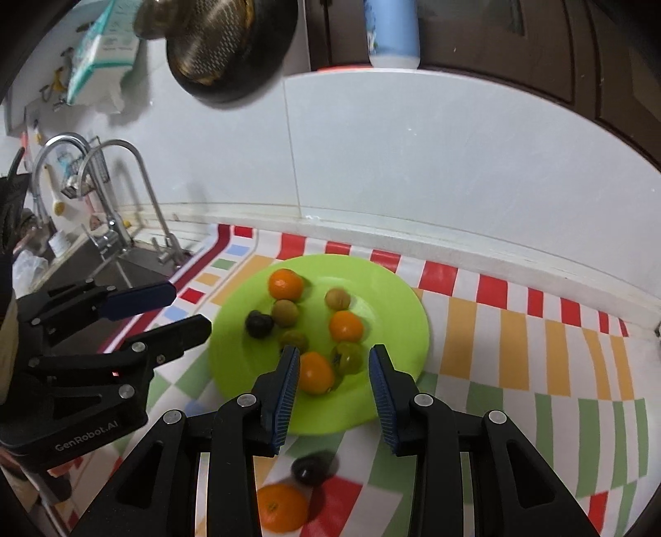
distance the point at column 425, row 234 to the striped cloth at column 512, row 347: 6.8 inches
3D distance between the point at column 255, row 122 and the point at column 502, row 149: 12.0 inches
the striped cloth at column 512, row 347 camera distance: 8.6 inches
